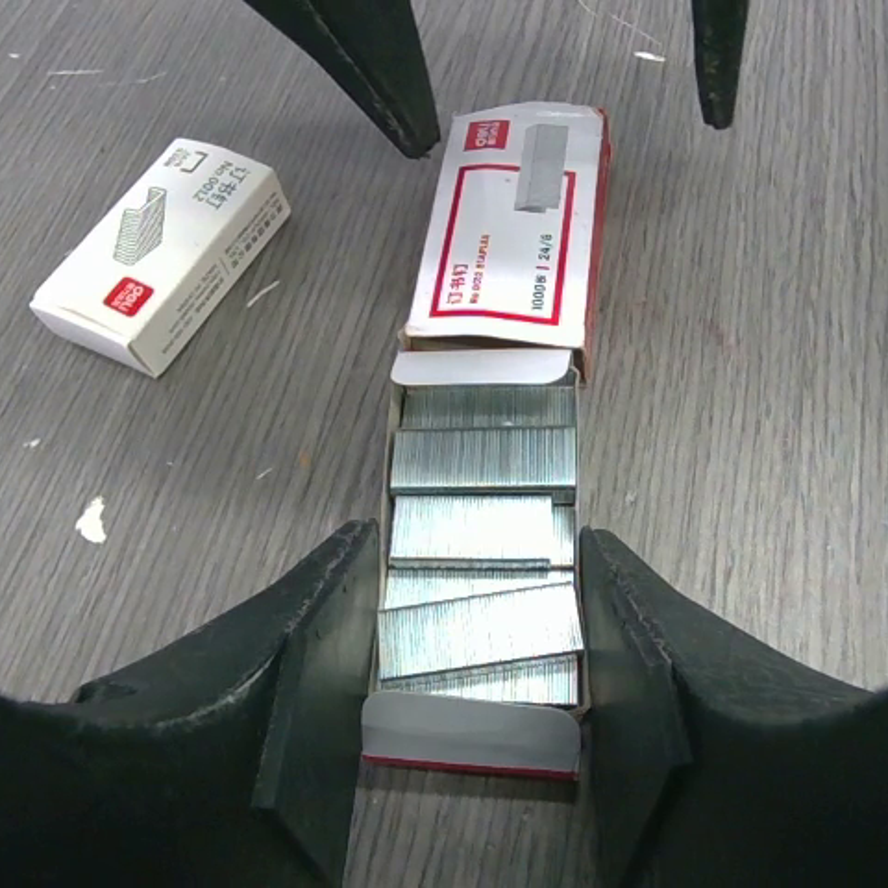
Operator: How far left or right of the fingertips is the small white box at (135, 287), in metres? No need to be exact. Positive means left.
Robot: +0.08
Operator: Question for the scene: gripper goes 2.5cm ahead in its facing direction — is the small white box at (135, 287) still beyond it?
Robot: Yes
